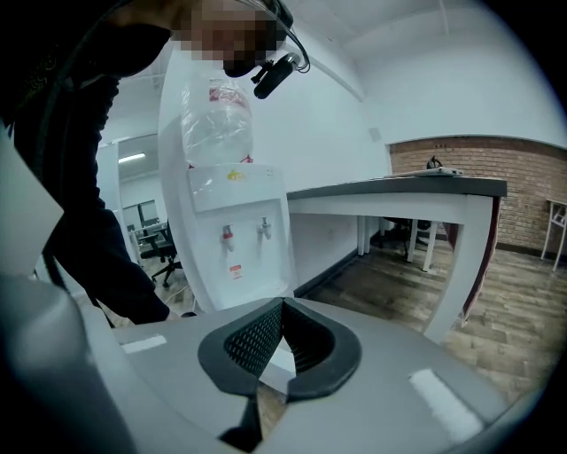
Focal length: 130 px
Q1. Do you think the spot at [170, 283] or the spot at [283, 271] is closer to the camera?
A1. the spot at [283, 271]

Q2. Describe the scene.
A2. A white water dispenser with a large plastic-wrapped bottle stands against a white wall in an office-like room. A person in dark clothing leans in on the left, and a grey-topped table stands on the right. Behind it are a wood-look floor and a brick-patterned wall.

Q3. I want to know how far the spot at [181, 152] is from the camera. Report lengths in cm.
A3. 43.5cm or so.

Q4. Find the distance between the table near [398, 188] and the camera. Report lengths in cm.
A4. 17.9cm or so.

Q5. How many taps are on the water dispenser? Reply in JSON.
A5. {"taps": 2}

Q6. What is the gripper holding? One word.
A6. Nothing

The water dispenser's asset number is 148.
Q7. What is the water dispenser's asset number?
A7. The water dispenser's asset number is 148.

